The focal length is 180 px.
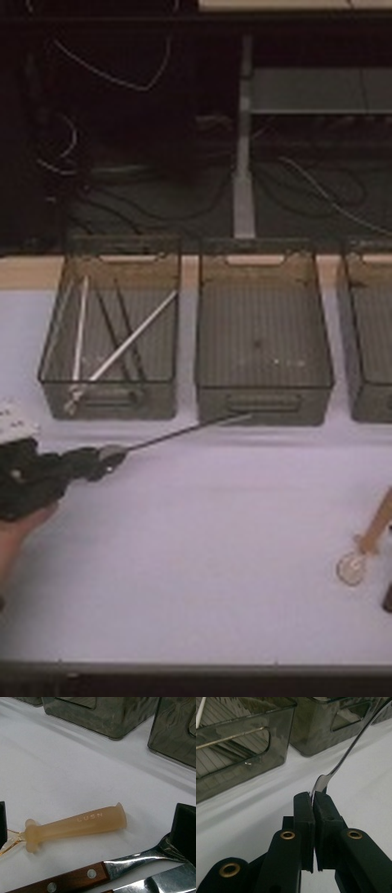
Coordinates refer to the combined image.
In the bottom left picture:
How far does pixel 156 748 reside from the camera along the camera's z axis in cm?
20.1

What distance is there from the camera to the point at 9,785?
0.179m

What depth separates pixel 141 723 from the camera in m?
0.247

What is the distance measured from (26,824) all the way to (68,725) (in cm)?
17.1

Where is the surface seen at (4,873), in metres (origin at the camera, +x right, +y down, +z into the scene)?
(-0.068, 0.057, 0.121)

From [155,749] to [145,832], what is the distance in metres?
0.100

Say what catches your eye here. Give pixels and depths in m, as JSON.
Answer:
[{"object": "wood-handled fork", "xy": [125, 863], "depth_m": 0.126}, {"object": "tan plastic spoon", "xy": [77, 824], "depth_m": 0.134}, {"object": "knife", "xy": [162, 878], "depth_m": 0.119}]

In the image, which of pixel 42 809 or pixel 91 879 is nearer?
pixel 91 879

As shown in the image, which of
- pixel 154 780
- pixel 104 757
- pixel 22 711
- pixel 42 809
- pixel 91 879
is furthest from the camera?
pixel 22 711

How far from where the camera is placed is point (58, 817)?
6.01 inches

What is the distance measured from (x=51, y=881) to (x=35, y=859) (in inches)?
0.98

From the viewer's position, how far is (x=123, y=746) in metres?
0.218

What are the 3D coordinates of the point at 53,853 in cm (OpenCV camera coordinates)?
(-3.4, 4.5, 13.2)

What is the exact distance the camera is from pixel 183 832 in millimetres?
87

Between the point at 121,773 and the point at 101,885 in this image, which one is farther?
the point at 121,773

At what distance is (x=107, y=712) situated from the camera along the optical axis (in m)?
0.207

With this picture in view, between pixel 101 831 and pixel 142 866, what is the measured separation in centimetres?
3.7

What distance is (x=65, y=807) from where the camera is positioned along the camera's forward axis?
0.160 metres
